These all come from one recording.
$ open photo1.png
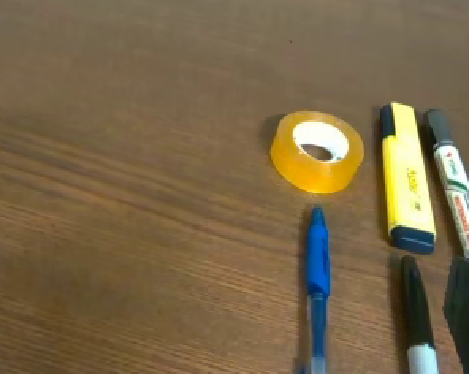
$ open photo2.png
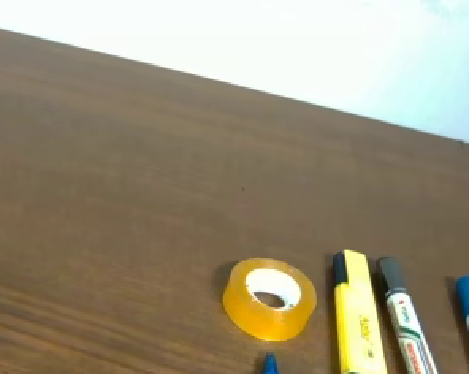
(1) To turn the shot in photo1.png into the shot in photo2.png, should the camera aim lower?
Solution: no
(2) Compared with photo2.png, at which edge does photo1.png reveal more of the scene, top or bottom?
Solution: bottom
